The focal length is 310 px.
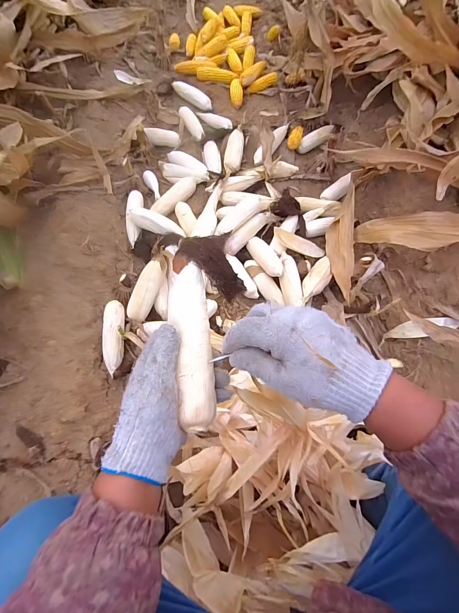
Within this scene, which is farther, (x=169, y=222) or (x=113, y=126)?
(x=113, y=126)

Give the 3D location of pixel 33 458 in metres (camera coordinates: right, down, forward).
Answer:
(-0.444, 0.345, 0.697)

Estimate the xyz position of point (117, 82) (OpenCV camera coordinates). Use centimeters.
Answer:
(-46.8, -93.8, 128.6)

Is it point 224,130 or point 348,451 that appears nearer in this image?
point 348,451

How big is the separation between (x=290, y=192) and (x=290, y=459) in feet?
2.900

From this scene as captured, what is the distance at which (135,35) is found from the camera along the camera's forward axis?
4.631 ft

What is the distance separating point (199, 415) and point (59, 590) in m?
0.165

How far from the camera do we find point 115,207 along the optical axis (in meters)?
1.047

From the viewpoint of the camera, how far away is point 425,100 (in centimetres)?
100.5

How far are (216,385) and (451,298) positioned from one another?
824 mm

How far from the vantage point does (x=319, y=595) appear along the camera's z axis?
1.118ft

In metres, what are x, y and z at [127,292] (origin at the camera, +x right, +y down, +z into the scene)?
(-0.296, -0.042, 0.896)

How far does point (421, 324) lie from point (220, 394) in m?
0.578

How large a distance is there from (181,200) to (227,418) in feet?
2.315

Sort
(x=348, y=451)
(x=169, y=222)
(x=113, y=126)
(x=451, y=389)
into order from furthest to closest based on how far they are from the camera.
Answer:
(x=113, y=126) → (x=169, y=222) → (x=451, y=389) → (x=348, y=451)

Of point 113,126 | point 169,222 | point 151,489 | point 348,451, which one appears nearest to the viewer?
point 151,489

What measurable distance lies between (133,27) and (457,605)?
1998 millimetres

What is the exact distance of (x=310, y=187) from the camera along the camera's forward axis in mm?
1141

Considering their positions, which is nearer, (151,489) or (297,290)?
(151,489)

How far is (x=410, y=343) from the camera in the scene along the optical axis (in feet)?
2.829

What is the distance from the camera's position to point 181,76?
1381 millimetres

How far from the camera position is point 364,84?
121.7cm

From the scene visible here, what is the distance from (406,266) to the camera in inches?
37.18
